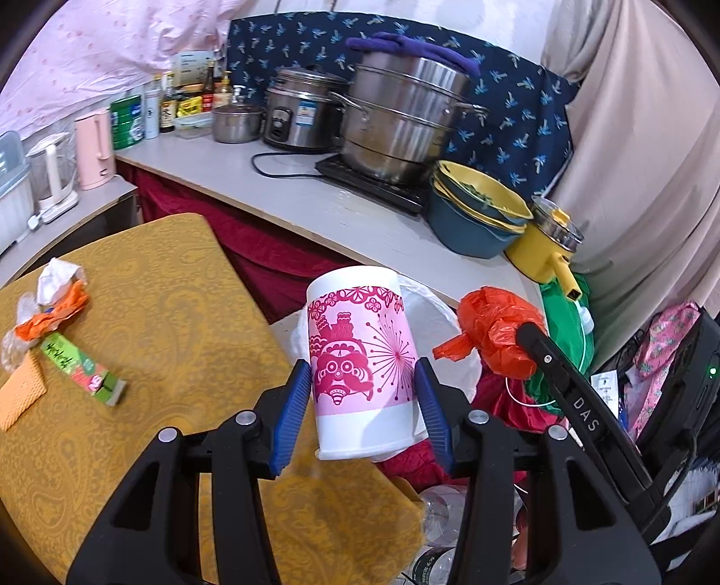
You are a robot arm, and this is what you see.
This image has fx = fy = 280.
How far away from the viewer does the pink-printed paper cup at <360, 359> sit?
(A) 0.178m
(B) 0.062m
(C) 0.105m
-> (C) 0.105m
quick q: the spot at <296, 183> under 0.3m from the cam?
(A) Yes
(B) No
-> (B) No
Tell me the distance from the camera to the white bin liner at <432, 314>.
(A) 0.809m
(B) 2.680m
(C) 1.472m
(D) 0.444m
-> (D) 0.444m
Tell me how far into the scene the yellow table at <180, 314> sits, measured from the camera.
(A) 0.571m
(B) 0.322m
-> (B) 0.322m
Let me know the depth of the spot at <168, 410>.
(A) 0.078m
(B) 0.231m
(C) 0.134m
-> (B) 0.231m
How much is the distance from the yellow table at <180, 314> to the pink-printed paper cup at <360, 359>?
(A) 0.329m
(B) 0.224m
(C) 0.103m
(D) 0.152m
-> (A) 0.329m
